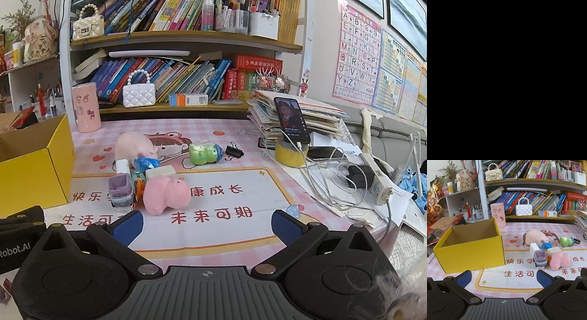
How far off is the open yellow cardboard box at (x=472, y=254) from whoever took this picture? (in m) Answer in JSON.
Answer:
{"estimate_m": 0.307}
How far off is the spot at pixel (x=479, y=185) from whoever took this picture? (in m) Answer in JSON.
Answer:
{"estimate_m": 0.649}
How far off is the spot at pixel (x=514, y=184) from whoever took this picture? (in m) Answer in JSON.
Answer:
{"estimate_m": 0.725}
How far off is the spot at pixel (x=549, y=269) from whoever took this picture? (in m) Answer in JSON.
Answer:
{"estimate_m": 0.316}
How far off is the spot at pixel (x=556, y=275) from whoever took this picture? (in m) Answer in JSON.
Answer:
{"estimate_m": 0.287}
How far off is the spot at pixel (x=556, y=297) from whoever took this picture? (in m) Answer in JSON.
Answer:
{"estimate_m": 0.056}
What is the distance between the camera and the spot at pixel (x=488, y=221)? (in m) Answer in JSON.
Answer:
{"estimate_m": 0.482}
